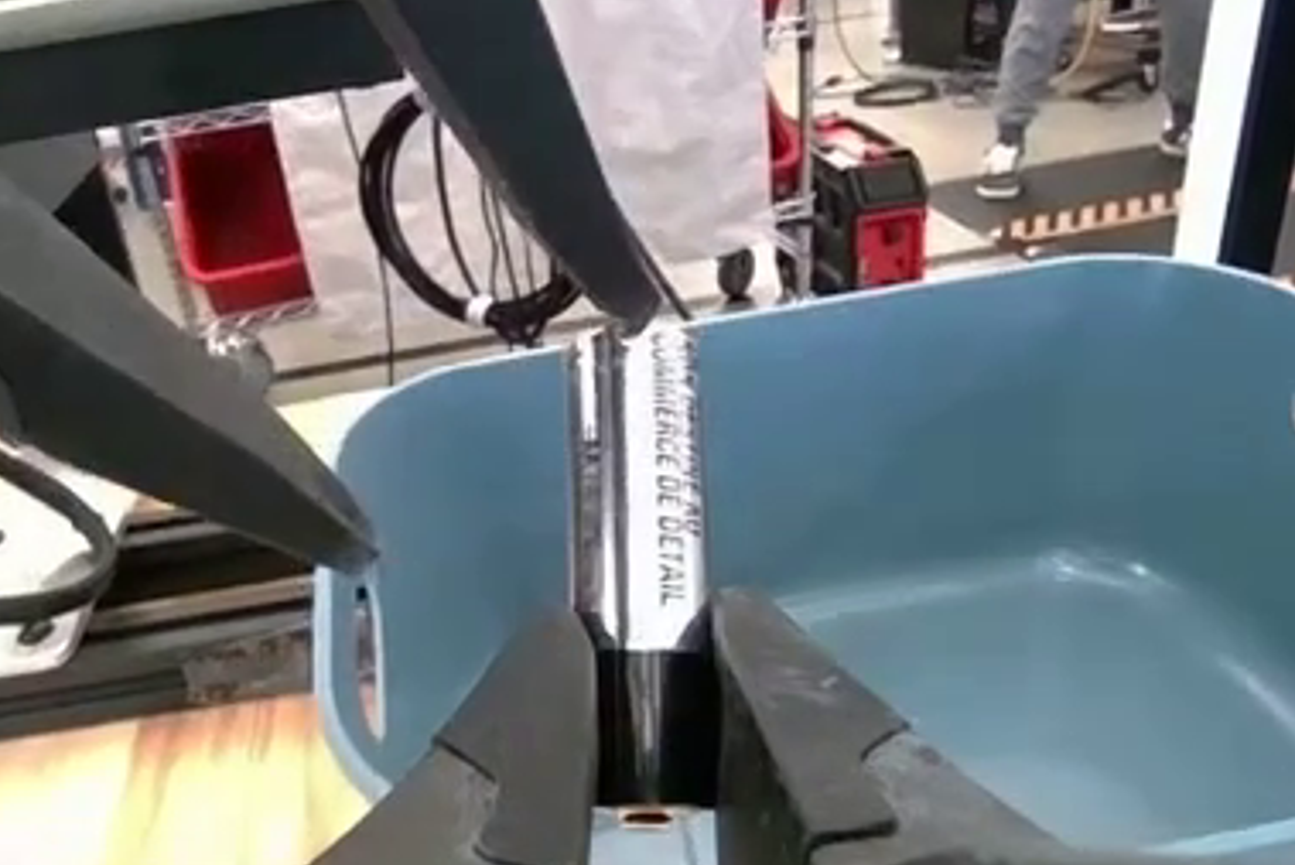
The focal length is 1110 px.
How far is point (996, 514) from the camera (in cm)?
28.0
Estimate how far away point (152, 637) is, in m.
0.288
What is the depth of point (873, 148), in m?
2.178
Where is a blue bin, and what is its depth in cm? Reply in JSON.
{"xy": [1238, 664], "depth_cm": 24.2}
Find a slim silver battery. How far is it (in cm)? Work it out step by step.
Position in the image: (637, 408)
Edge pixels: (572, 570), (701, 563)
Span in pixels = √((701 - 572)² + (570 - 563)²) = 129 px
Physical span ≈ 1.3 cm
Depth = focal length × physical span / span in pixels = 1110 × 1.3 / 129 = 11.2 cm
